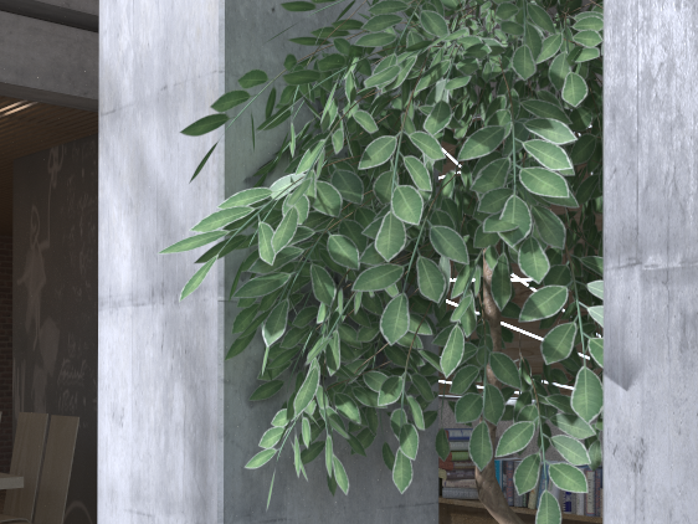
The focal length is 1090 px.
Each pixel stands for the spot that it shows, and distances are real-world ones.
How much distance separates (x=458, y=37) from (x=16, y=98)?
6.60m

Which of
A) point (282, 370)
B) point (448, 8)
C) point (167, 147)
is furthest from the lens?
point (167, 147)

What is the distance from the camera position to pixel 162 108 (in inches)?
75.4

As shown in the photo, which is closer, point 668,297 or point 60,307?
point 668,297

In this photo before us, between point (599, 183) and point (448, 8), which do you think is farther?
point (448, 8)

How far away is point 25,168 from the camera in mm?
9504

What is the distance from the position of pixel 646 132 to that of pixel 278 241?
19.0 inches

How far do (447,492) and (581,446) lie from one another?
4363mm

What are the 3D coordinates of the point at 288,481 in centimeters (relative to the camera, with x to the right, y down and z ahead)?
(-10, 37, 181)

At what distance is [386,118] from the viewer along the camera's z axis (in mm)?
1703

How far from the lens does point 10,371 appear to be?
1510cm

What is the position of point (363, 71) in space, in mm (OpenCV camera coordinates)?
(24, -298, 1749)

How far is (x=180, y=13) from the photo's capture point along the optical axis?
1.88 metres

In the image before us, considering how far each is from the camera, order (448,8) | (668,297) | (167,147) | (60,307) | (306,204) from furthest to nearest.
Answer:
(60,307) > (167,147) > (448,8) > (306,204) > (668,297)

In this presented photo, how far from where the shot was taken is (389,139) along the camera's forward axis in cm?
136

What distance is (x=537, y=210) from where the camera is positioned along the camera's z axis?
4.36ft

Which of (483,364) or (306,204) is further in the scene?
(306,204)

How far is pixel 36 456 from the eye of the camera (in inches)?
272

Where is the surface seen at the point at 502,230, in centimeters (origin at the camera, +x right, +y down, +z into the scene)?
(18, -4, 126)

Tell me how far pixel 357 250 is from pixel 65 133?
7.45 metres

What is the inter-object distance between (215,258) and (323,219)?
179mm

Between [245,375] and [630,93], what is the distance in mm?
839

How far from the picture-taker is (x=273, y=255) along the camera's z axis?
56.2 inches
